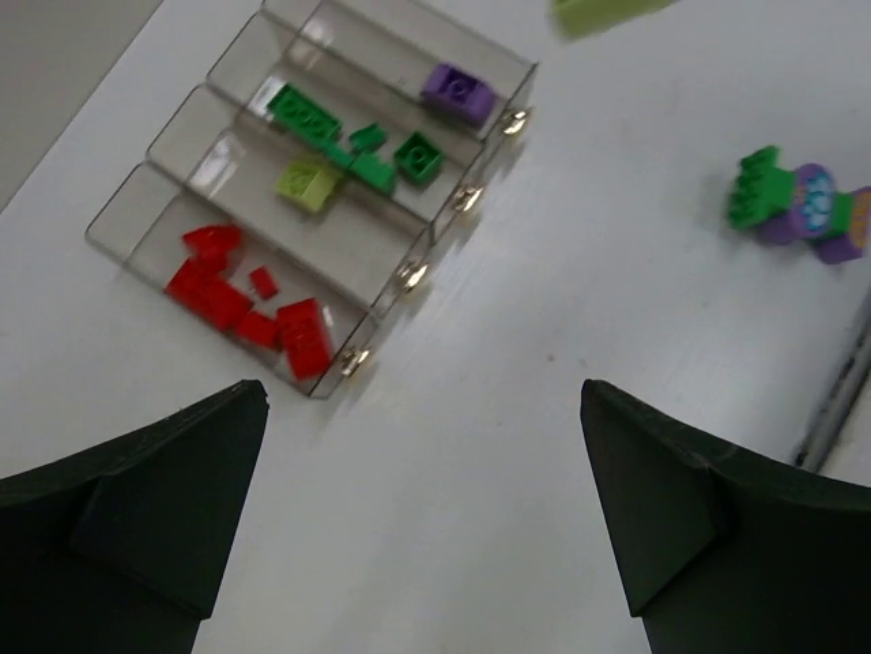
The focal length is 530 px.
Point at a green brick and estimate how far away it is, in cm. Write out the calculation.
Location: (418, 157)
Endpoints: (404, 144), (435, 175)
Size in pixels = √((435 - 404)² + (175 - 144)²) = 44 px
Real size ≈ 3.8 cm
Depth = focal length × real size / size in pixels = 530 × 3.8 / 44 = 45.8 cm
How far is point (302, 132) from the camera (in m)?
0.47
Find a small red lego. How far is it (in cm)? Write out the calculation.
Location: (306, 344)
Endpoints: (294, 305), (317, 374)
Size in pixels = √((317 - 294)² + (374 - 305)²) = 73 px
Real size ≈ 5.9 cm
Depth = focal length × real size / size in pixels = 530 × 5.9 / 73 = 42.8 cm
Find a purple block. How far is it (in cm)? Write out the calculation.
Location: (455, 91)
Endpoints: (428, 79), (492, 111)
Size in pixels = √((492 - 428)² + (111 - 79)²) = 72 px
Real size ≈ 6.2 cm
Depth = focal length × real size / size in pixels = 530 × 6.2 / 72 = 45.6 cm
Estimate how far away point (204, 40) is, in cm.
50.1
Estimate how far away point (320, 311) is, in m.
0.44
